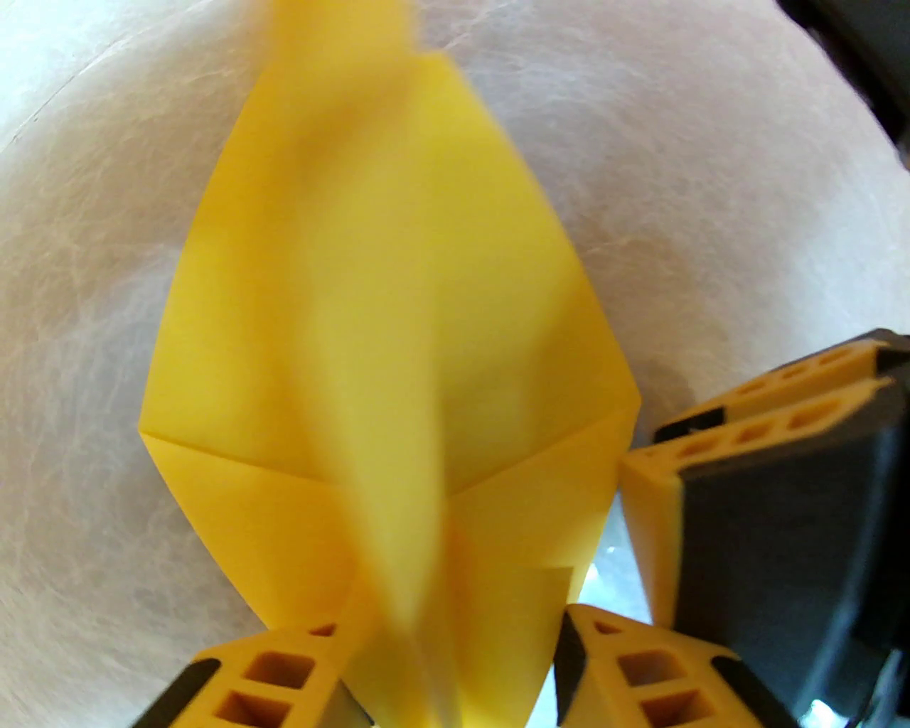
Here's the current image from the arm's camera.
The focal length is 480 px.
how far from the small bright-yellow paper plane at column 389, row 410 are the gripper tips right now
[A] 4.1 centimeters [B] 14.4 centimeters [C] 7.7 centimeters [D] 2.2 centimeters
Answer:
A
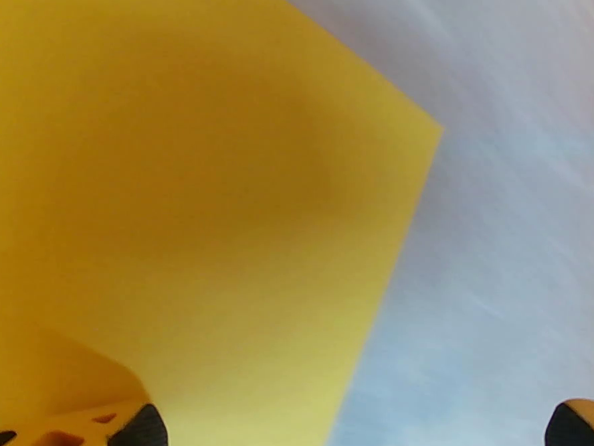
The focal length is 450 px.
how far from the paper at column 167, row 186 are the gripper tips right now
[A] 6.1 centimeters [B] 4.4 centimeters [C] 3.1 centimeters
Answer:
A
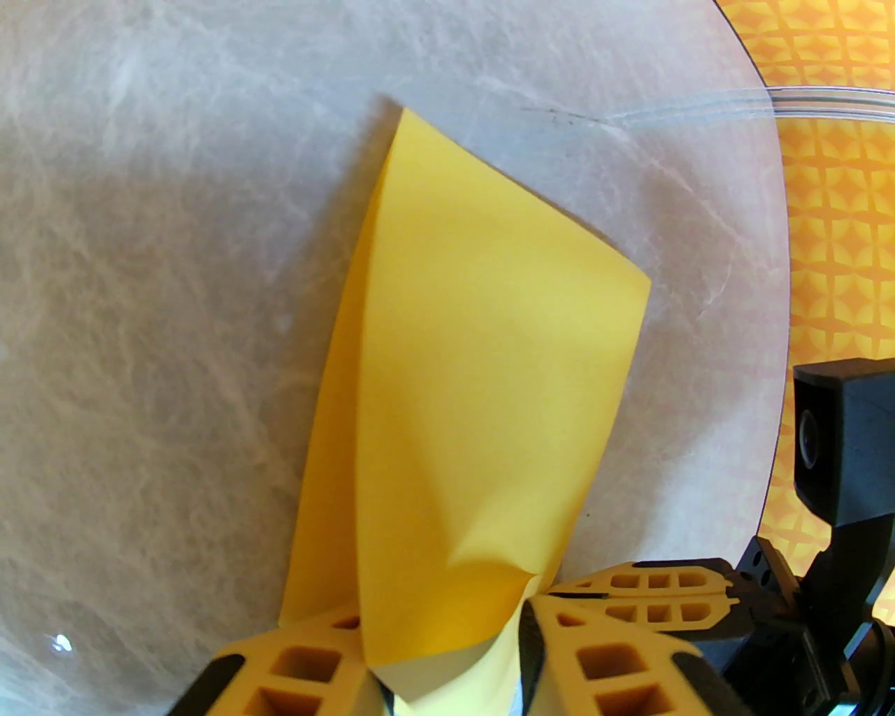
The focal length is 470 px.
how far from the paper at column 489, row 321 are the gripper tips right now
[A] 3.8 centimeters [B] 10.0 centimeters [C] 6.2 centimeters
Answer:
C
